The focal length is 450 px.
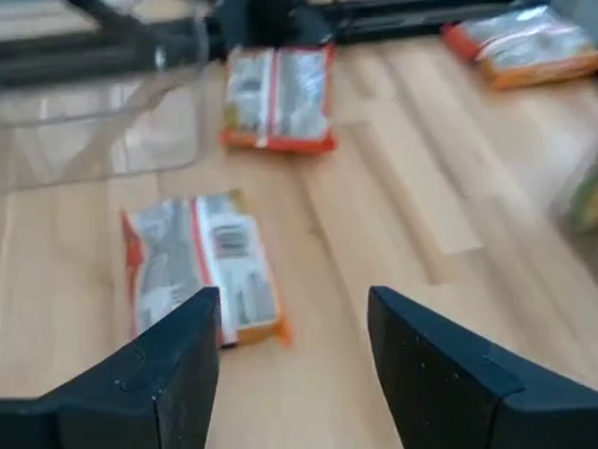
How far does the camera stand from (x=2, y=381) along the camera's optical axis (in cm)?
30.4

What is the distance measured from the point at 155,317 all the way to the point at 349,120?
30.0 cm

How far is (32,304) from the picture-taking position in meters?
0.34

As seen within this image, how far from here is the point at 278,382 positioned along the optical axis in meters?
0.33

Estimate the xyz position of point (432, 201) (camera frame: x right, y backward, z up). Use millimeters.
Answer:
(125, -439, 22)

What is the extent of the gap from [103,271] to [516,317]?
338 mm

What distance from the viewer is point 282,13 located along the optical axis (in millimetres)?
525

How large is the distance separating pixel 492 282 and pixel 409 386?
1.113 ft

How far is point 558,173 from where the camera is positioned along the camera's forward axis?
1.563ft

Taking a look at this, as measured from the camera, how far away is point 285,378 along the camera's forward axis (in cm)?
32.8

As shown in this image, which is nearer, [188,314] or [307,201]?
[188,314]

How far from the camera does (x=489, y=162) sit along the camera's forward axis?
477mm

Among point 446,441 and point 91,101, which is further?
point 91,101

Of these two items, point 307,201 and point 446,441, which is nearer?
point 446,441

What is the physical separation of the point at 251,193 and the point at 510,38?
14.42 inches

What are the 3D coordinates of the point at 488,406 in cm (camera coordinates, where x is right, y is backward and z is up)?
(2.6, -6.3, -2.5)

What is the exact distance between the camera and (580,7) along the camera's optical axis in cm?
62.4

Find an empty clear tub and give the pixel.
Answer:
[80, 112]
